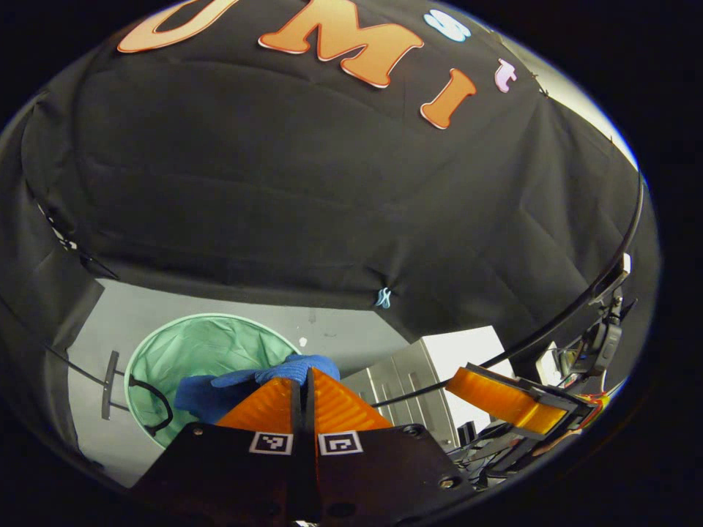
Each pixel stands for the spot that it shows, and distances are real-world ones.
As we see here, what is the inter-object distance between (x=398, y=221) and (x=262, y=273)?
0.567 metres

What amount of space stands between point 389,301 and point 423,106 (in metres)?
1.113

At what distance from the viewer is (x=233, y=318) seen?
0.426m

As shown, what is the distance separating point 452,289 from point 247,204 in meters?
1.061

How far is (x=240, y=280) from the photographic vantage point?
83.9 cm

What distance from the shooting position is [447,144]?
657 millimetres

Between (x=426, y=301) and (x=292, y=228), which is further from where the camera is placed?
(x=426, y=301)

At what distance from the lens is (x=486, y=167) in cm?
72.1

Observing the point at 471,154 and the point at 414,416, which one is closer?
the point at 414,416

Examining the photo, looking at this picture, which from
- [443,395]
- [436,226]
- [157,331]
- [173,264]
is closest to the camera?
[157,331]

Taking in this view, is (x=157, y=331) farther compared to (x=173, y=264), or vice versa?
(x=173, y=264)

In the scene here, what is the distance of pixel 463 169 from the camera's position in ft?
2.388

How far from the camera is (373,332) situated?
124.5 centimetres

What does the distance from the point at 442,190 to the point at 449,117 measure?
12.29 inches

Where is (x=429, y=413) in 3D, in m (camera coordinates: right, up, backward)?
(0.212, -0.401, -0.437)

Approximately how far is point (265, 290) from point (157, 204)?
606 mm

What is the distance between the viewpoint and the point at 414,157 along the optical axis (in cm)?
68.7

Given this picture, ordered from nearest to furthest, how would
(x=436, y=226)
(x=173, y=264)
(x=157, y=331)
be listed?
(x=157, y=331), (x=173, y=264), (x=436, y=226)

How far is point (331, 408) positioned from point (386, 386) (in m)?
0.602

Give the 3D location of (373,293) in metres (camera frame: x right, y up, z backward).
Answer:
(0.123, -0.189, -1.290)

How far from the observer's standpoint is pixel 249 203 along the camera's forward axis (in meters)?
0.617

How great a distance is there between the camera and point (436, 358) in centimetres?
51.3

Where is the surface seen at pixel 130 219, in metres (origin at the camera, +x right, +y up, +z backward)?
(-0.643, 0.160, -0.454)
